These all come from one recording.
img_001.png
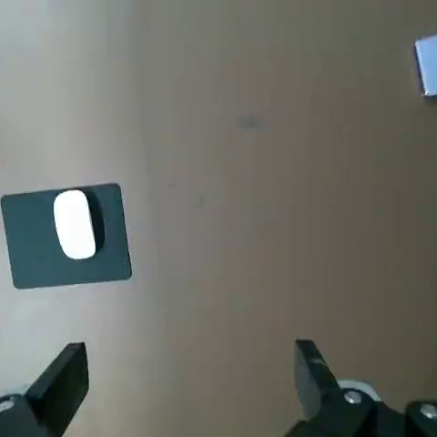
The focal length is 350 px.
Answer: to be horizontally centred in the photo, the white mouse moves right.
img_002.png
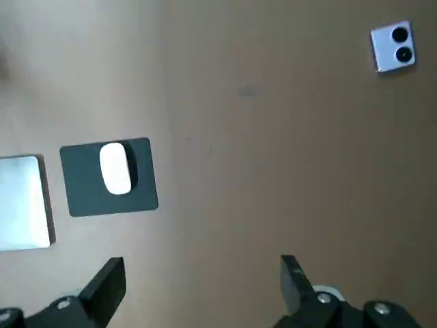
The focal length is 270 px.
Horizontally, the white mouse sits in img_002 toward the left.
